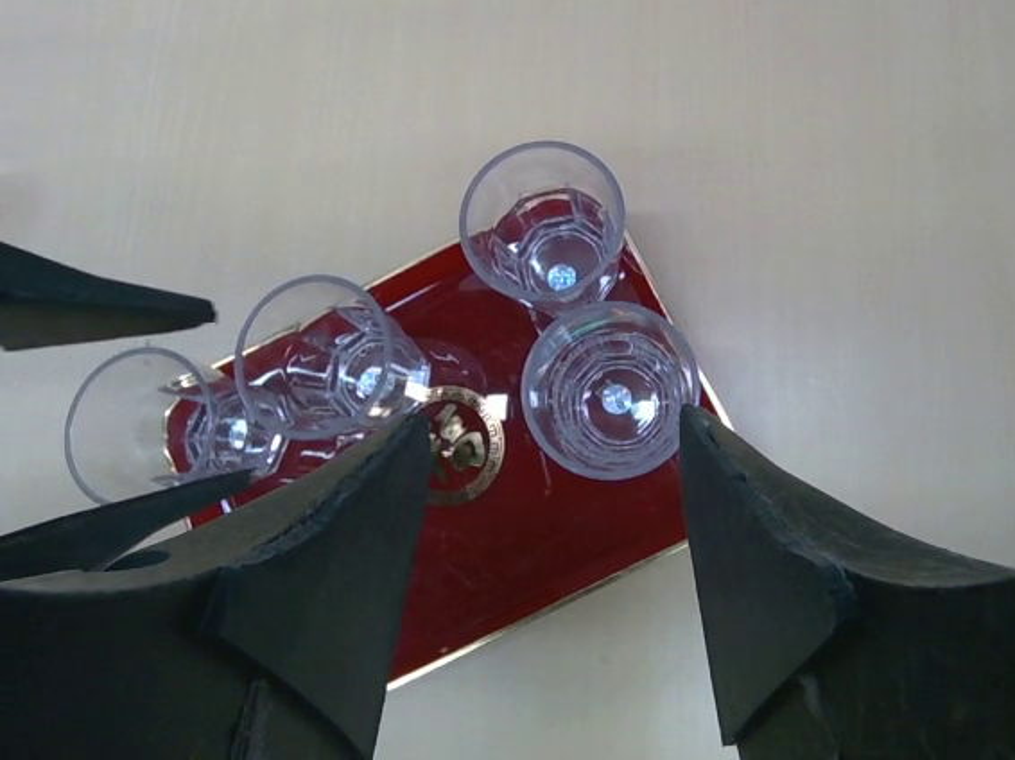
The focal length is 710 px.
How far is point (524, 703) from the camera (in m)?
0.30
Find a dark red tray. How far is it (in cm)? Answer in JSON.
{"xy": [524, 535], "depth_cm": 31.5}
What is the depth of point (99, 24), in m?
0.40
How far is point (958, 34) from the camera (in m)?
0.34
